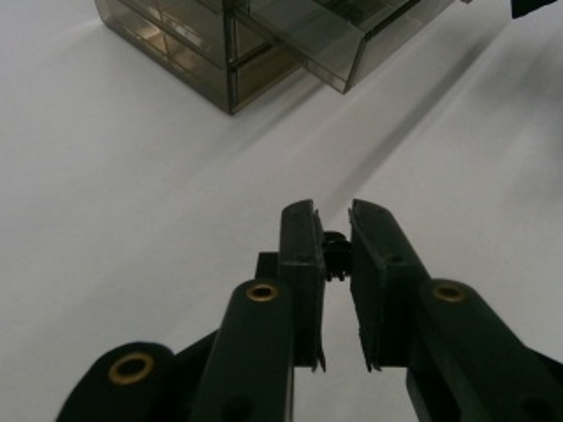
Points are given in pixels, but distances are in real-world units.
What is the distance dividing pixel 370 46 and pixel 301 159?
90 millimetres

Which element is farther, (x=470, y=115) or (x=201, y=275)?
(x=470, y=115)

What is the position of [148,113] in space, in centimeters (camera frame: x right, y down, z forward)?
(-8.4, -6.2, 24.5)

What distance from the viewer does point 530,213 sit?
230 mm

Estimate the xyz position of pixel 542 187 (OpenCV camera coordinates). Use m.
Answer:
(0.171, -0.016, 0.242)

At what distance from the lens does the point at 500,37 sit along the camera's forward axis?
325mm

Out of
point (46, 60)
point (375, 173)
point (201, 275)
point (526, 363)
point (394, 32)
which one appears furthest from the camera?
point (46, 60)

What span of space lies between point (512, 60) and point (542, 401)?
34.3cm

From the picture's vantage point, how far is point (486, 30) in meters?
0.330

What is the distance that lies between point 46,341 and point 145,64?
0.188 metres

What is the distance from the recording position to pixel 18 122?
0.233 metres

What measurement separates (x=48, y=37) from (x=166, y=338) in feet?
0.767

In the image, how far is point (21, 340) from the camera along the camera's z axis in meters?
0.171

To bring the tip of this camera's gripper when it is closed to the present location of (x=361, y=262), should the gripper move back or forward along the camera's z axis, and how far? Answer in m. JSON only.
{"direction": "back", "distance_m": 0.036}

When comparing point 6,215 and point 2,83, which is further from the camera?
point 2,83

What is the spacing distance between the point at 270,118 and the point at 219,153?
0.044m

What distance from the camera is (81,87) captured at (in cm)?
25.2

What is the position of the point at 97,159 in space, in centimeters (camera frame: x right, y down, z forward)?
(-10.6, -3.0, 22.4)

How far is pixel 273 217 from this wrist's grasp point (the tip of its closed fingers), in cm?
10.2

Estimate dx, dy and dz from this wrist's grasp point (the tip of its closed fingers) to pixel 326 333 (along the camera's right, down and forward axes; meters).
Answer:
(0.008, 0.051, 0.070)

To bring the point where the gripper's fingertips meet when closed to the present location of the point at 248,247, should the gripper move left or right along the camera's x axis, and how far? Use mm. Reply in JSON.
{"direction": "left", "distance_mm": 30}

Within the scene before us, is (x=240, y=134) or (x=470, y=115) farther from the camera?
(x=470, y=115)

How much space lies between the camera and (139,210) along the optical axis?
20.9 cm

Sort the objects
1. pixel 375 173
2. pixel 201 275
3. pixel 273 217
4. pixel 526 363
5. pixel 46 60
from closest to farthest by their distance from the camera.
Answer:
1. pixel 526 363
2. pixel 201 275
3. pixel 273 217
4. pixel 375 173
5. pixel 46 60

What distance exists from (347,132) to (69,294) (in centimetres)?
18.4

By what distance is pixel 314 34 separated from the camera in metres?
0.167

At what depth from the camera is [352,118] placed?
10.19 inches
